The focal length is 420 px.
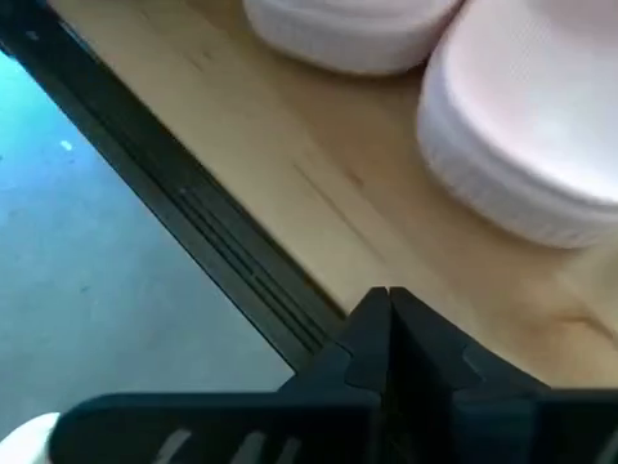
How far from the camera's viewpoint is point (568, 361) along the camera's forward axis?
0.110 meters

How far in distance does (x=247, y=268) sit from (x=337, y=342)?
0.062 meters

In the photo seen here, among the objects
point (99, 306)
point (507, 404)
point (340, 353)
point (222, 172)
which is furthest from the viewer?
point (99, 306)

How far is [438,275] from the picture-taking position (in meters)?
0.123

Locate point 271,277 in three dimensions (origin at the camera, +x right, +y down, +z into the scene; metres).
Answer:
(-0.011, 0.014, 0.128)

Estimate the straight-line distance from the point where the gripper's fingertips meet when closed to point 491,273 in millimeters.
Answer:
36

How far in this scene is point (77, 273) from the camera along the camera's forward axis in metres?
1.069

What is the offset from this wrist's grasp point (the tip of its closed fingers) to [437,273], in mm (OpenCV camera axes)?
(16, -6, 16)

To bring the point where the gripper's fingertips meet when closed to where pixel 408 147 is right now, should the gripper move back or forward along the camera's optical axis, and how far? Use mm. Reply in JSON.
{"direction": "forward", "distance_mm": 30}

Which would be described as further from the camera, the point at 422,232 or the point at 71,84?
the point at 71,84

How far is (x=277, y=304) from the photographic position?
0.410ft

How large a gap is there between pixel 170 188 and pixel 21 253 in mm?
1167

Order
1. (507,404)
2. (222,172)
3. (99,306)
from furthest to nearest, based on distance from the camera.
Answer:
(99,306)
(222,172)
(507,404)

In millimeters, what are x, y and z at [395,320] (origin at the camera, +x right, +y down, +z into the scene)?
(18, 18, 85)

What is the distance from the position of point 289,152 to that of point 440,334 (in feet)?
0.283

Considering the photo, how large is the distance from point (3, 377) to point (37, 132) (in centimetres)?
63.5

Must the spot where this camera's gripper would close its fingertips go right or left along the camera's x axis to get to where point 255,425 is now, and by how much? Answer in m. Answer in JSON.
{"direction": "left", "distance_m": 0.027}

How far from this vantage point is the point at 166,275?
103.9 centimetres

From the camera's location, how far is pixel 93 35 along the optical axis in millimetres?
166

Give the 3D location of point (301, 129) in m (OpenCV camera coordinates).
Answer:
(-0.002, -0.035, 0.144)

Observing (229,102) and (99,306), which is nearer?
(229,102)

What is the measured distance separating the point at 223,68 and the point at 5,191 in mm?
1259

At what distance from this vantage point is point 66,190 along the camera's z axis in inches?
45.26

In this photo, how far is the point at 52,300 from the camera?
1051mm

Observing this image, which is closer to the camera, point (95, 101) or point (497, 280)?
point (497, 280)

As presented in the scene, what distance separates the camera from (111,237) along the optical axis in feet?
3.577

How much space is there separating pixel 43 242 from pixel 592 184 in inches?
49.06
